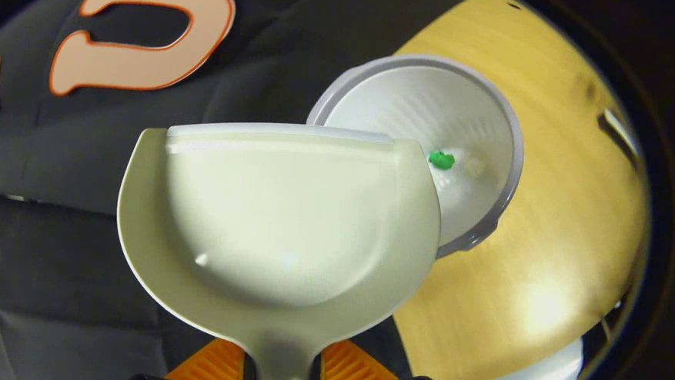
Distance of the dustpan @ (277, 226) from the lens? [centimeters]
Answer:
That's 13.3 cm.
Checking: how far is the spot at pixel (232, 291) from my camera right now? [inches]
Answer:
The camera is 4.6 in from the spot at pixel (232, 291).
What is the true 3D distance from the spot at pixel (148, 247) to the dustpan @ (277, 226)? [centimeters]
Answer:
Around 7.4 cm.
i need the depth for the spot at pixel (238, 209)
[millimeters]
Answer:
The depth is 129 mm.
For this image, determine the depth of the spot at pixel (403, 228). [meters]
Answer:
0.142 m, roughly.
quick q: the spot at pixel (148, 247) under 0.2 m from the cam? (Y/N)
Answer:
Y.
